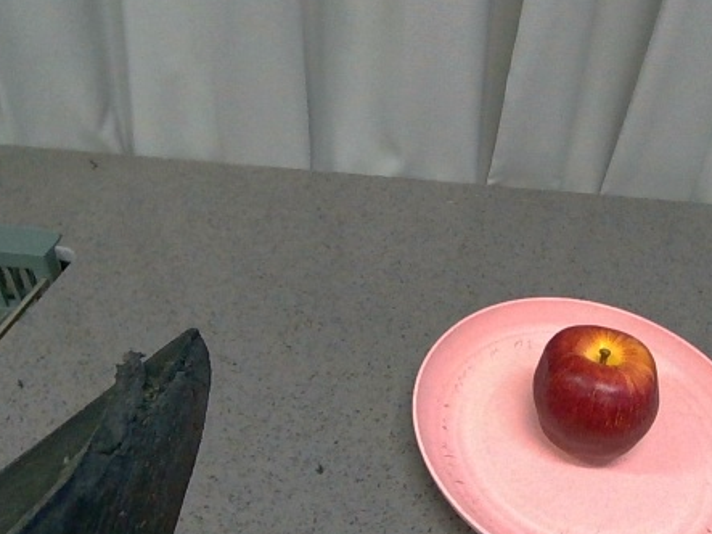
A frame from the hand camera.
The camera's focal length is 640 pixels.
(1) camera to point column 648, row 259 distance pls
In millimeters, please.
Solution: 597
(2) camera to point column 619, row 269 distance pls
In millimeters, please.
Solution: 584
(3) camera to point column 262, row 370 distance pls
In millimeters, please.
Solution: 484
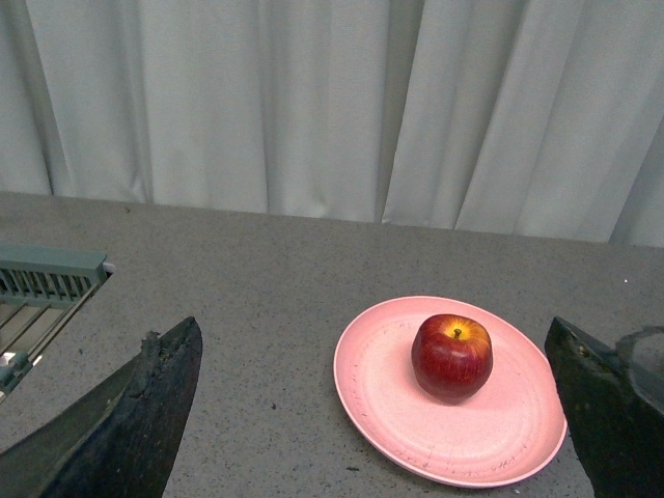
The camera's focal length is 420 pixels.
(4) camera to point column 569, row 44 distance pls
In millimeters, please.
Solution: 545
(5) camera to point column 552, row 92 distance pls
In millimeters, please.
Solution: 576
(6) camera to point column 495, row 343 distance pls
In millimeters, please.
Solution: 472
